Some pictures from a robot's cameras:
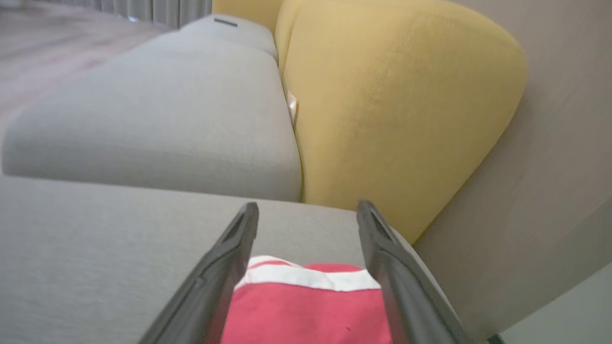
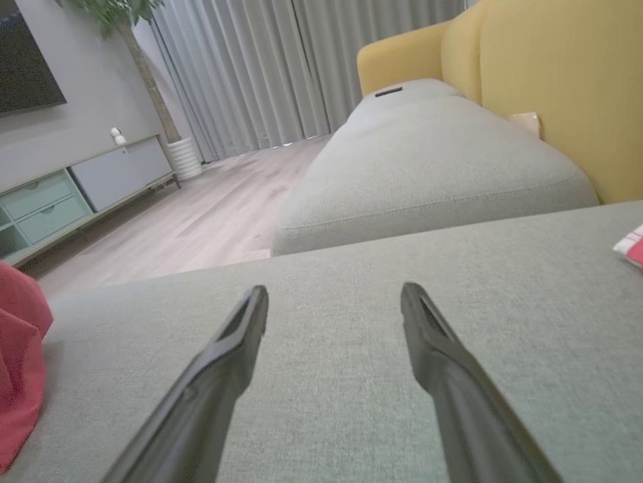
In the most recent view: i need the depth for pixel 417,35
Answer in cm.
243.3 centimetres
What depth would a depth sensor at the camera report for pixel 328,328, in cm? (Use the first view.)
18.7 centimetres
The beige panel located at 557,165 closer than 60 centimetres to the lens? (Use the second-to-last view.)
yes
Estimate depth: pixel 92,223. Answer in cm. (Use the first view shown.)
24.4 centimetres
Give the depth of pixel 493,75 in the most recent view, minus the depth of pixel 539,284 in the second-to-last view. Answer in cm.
69.9 centimetres
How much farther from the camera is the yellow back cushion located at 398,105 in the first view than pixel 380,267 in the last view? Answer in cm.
7.9 centimetres
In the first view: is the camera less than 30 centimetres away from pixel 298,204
no
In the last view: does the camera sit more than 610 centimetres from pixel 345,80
no
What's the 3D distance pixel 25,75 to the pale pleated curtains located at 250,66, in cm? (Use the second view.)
193.8 centimetres
